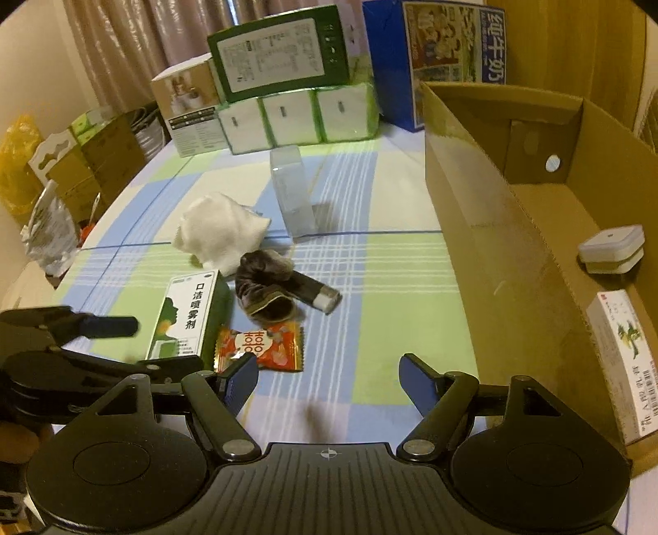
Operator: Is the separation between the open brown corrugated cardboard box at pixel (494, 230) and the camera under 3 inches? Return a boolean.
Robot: False
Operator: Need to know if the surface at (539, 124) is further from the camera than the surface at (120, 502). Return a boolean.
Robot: True
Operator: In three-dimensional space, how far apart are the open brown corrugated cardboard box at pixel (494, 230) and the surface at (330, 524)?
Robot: 6.2 inches.
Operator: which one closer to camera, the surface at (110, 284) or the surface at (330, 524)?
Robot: The surface at (330, 524).
